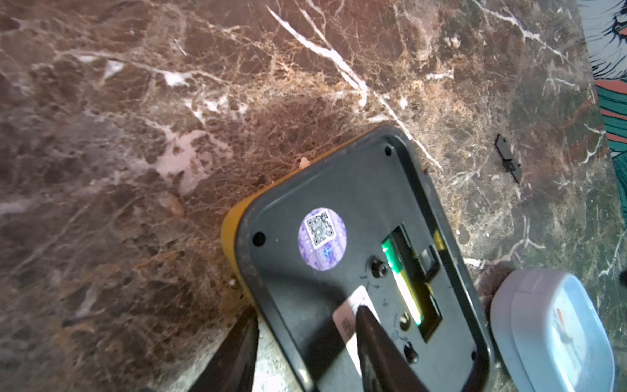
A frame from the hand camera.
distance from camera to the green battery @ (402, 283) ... 4.6in
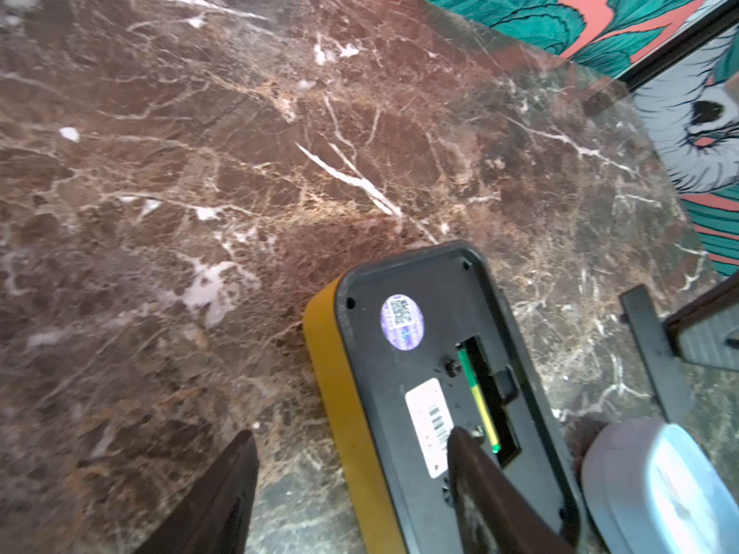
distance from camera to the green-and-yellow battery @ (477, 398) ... 6.0in
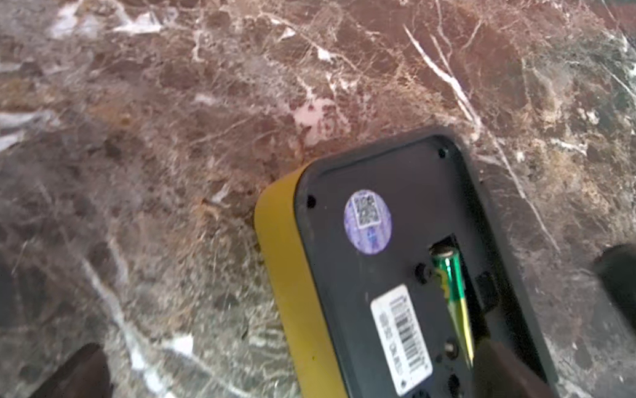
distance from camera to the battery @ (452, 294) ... 7.4in
